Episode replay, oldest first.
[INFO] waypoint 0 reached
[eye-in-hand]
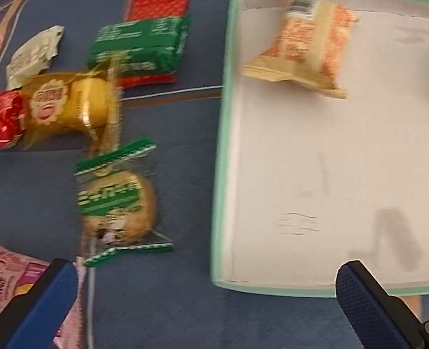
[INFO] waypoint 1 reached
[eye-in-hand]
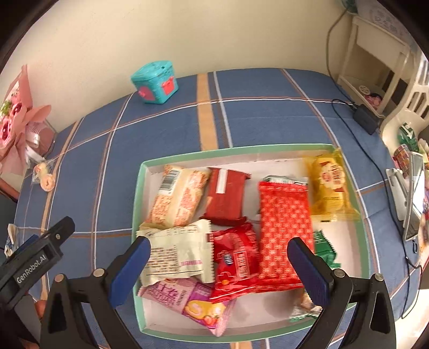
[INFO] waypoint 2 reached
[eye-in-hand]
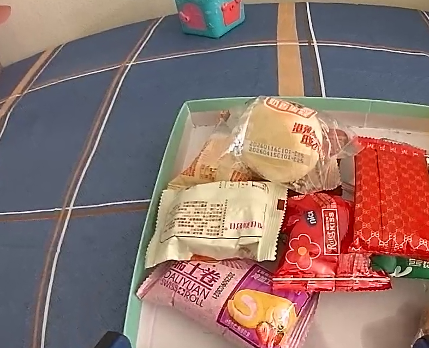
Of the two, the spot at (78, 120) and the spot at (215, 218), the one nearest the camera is the spot at (215, 218).
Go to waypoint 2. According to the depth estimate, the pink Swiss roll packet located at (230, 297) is 18 centimetres from the camera.
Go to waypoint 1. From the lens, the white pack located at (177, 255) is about 15 centimetres away.
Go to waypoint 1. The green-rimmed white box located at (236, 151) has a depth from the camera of 22 centimetres.
